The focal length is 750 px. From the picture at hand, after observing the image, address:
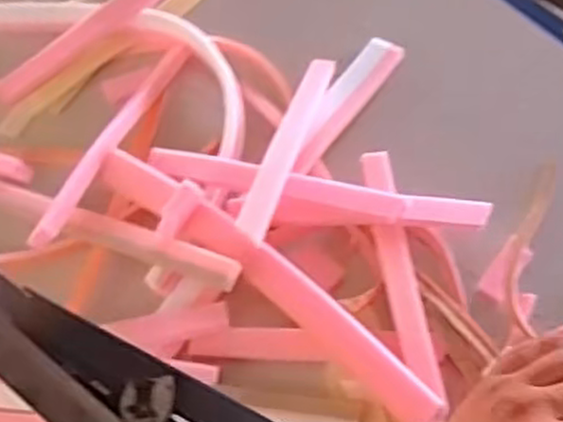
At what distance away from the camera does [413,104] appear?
1640 millimetres

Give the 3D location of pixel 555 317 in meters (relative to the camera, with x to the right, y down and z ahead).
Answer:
(0.504, 0.197, 1.365)

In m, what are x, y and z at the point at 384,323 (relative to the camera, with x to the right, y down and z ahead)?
(0.184, 0.199, 1.355)

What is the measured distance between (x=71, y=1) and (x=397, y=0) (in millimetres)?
749

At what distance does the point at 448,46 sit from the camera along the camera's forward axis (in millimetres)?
1557

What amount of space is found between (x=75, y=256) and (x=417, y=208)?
0.64 meters

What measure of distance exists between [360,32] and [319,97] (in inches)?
10.03

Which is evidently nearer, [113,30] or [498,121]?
[498,121]

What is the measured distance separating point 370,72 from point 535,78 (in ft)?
1.15

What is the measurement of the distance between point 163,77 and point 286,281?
1.807 ft

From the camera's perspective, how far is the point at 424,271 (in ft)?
4.57

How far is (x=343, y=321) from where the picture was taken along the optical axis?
4.443ft

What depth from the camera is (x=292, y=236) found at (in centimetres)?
145.7

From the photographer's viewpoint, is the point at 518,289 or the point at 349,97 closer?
the point at 518,289

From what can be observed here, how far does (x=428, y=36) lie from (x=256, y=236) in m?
0.61

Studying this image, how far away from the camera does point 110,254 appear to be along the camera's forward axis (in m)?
1.45

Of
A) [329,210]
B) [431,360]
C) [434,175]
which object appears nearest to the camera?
[431,360]

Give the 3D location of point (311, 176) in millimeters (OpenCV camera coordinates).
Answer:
(59, -67, 1457)

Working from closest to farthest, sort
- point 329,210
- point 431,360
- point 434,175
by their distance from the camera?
1. point 431,360
2. point 329,210
3. point 434,175

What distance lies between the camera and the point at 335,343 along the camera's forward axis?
135.6 cm

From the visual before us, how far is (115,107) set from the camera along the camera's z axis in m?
1.66

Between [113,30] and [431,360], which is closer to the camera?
[431,360]

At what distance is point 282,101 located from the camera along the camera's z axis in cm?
159.3
